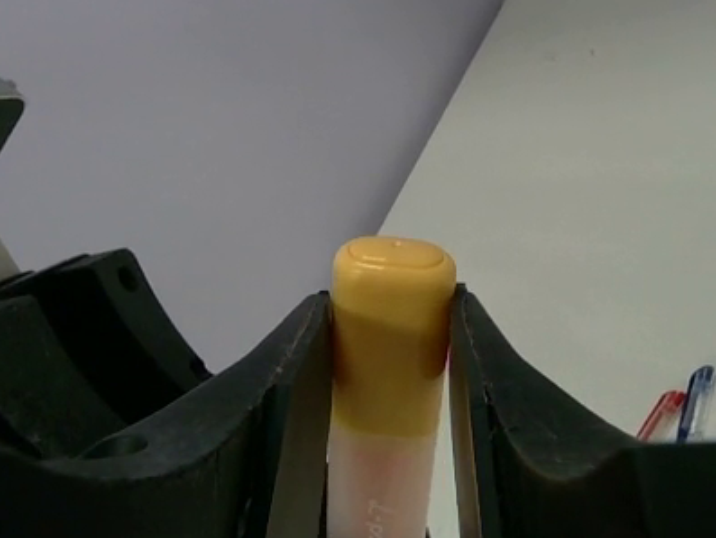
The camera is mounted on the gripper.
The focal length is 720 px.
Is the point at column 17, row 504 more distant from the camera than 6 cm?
No
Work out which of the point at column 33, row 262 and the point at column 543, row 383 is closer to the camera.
The point at column 543, row 383
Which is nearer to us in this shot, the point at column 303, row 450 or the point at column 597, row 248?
The point at column 303, row 450
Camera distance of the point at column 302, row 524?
10.4 cm
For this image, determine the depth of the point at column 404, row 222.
69.0 cm
